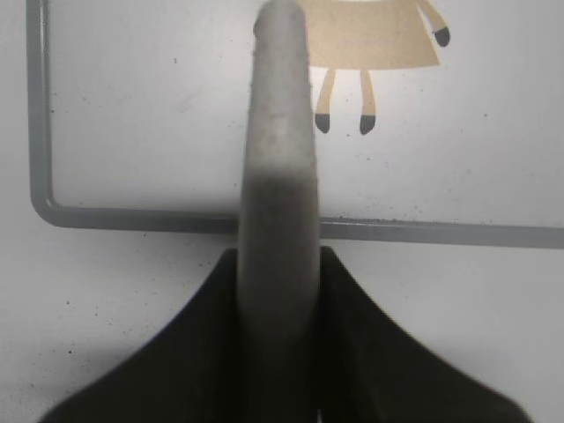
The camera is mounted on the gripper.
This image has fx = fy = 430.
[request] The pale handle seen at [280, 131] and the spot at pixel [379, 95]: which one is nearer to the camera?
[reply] the pale handle seen at [280, 131]
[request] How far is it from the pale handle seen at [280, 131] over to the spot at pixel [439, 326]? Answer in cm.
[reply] roughly 11.3 cm
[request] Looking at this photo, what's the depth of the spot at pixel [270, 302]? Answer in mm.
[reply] roughly 90 mm
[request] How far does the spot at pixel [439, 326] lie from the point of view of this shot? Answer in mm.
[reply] roughly 166 mm
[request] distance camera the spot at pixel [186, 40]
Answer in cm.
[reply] roughly 15.0 cm
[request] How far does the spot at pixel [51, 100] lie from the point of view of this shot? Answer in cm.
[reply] roughly 15.6 cm
